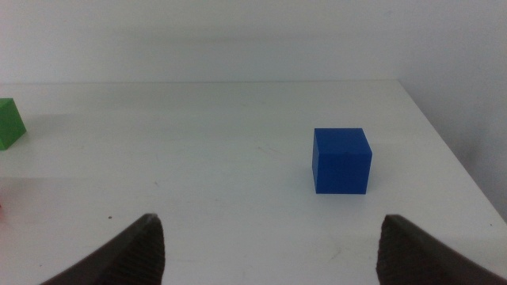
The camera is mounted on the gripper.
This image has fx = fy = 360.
the blue cube seen at (x=341, y=161) offset from fingertips along pointing direction (millimetres) ... 223
the blue cube seen at (x=341, y=161) offset from gripper (L/R) (millimetres) ... right: 79
